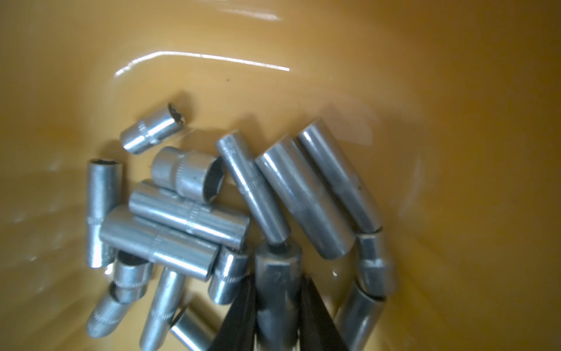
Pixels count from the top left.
length the short silver steel socket near (158, 126) please
I need it in cm. Tell me briefly. I make the short silver steel socket near (158, 126) about 2.5 cm.
